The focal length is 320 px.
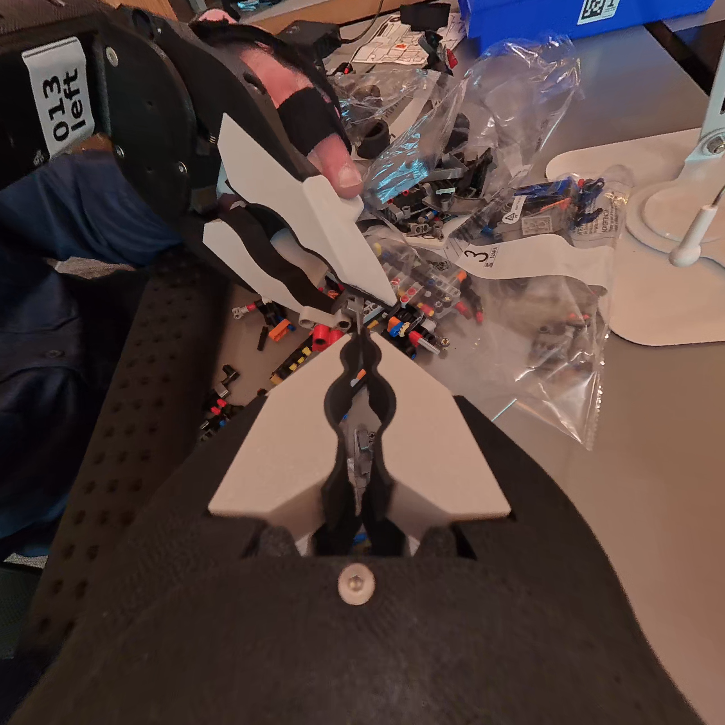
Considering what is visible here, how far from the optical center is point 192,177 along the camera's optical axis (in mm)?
150

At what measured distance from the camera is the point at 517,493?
6.8cm

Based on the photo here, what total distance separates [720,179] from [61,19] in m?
0.45

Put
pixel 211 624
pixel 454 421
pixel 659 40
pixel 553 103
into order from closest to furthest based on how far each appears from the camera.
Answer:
pixel 211 624 → pixel 454 421 → pixel 553 103 → pixel 659 40

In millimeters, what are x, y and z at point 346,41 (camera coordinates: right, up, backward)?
(-26, 533, -531)

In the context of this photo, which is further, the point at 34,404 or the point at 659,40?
the point at 659,40

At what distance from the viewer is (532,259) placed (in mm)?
235

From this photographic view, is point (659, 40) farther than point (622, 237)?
Yes

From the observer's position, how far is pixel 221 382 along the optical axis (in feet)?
0.91

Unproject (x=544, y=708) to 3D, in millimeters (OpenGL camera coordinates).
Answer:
(22, -42, -38)

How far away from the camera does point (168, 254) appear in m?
0.35

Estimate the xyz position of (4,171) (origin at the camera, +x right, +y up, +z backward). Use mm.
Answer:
(-132, 70, -117)

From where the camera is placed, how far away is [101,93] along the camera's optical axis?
0.14m

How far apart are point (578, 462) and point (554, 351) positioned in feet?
0.25

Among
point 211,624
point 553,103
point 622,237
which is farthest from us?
point 553,103

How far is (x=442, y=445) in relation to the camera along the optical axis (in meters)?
0.08

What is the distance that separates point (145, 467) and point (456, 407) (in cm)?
24.9

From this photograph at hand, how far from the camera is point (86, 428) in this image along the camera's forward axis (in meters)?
0.33

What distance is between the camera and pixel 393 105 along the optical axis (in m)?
0.37

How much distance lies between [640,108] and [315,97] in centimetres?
39.8

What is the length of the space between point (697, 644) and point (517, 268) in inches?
9.25

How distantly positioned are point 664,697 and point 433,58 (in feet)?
1.88

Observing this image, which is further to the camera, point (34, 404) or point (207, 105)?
point (34, 404)
